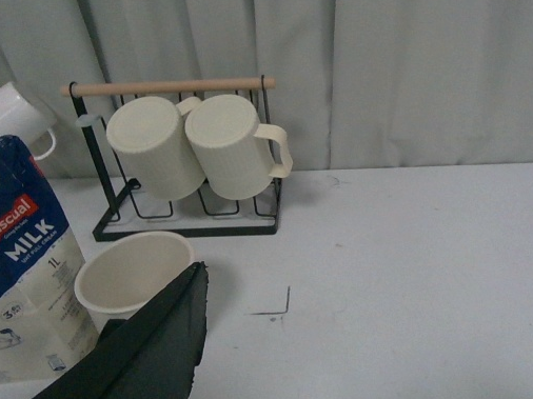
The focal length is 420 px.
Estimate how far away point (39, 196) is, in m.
0.302
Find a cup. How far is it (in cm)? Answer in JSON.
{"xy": [132, 273], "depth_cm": 39.7}
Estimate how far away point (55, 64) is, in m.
0.519
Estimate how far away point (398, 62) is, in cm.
54.1
